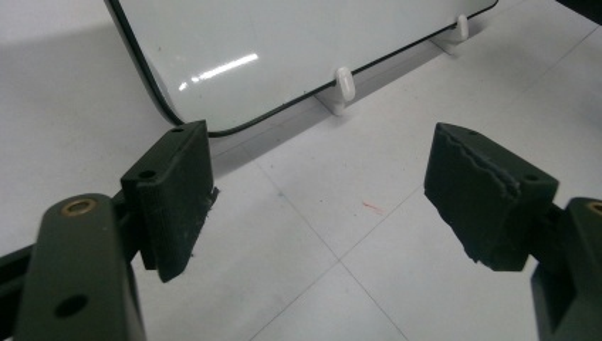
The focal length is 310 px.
- depth of the spot at (501, 169): 7.7 cm
- the spot at (273, 58) observed depth: 17.6 cm
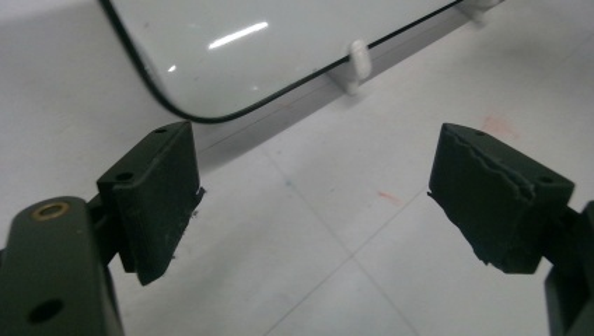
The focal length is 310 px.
- depth of the spot at (32, 177): 14.4 cm
- the spot at (408, 126) observed depth: 20.3 cm
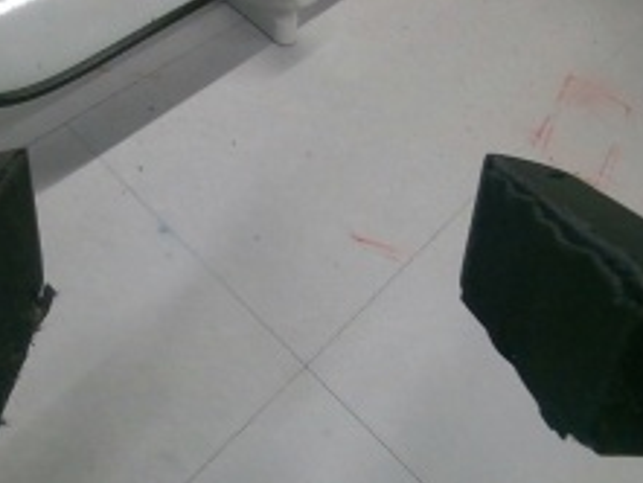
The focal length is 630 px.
- depth of the spot at (434, 353): 16.8 cm
- the spot at (539, 205) observed depth: 9.6 cm
